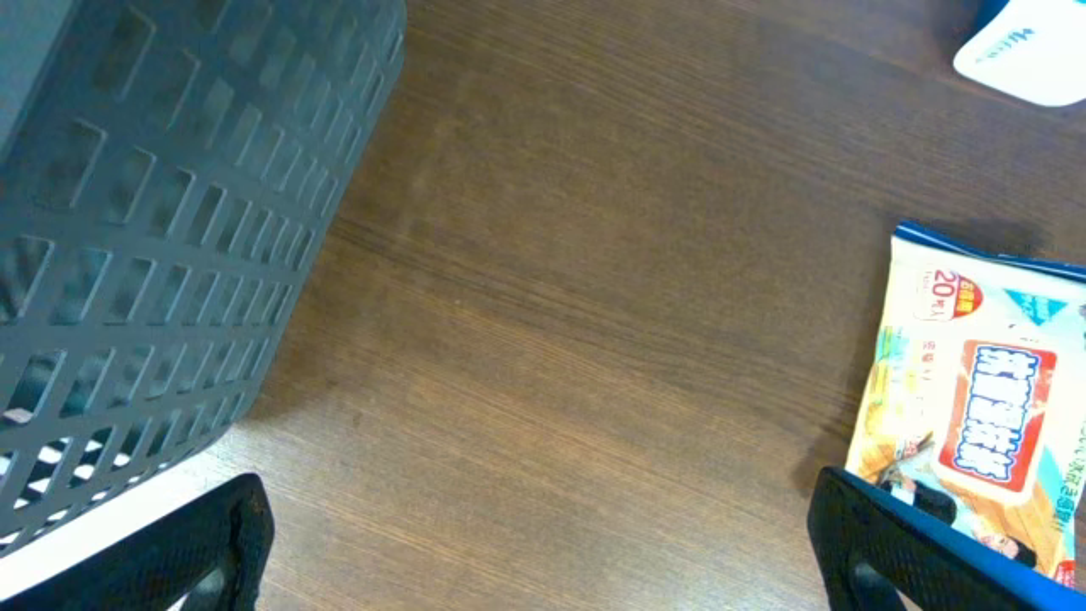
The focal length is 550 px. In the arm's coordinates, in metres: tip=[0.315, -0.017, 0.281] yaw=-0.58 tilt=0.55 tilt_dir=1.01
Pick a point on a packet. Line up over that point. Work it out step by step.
Packet: pixel (968, 447)
Going straight down, the gripper lands at: (545, 394)
Gap right in the image ≈ 0.276 m
Gap up in the image ≈ -0.029 m
Image right, in the arm's axes = (cos(yaw), sin(yaw)) = (cos(-0.58), sin(-0.58)) = (0.836, -0.548)
Image up, in the arm's axes = (-sin(yaw), cos(yaw)) = (0.548, 0.836)
Move = gap right * image right + gap up * image up = 0.276 * (0.836, -0.548) + (-0.029) * (0.548, 0.836) = (0.215, -0.175) m
New position = tip + move = (0.315, -0.017) + (0.215, -0.175) = (0.530, -0.192) m
Length of the move = sqrt(0.215^2 + (-0.175)^2) = 0.277 m
Lined up before moving (within 0.02 m)? 0.277 >= 0.02, so no
